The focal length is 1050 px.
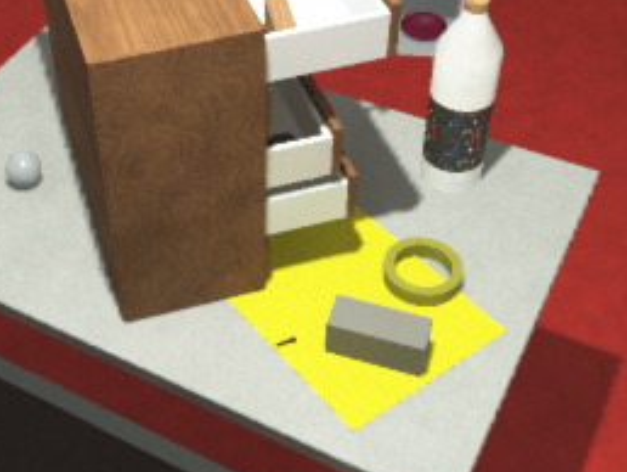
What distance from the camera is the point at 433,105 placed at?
59.85 inches

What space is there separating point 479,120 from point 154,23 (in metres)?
0.550

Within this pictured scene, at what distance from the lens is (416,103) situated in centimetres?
294.0

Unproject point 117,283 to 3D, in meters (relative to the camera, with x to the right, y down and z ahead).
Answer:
(-0.252, 0.063, 1.352)

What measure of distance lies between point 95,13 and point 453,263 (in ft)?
1.981

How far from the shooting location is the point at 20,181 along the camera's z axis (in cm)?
155.1

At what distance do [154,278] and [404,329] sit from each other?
32.1 cm

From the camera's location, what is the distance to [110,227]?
1.277 m

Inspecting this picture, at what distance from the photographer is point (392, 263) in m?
1.469

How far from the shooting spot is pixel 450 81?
4.813 feet

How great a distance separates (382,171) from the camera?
1.634 m

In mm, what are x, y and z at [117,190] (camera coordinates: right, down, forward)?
(-231, -52, 1234)

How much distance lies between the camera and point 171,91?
3.800 ft
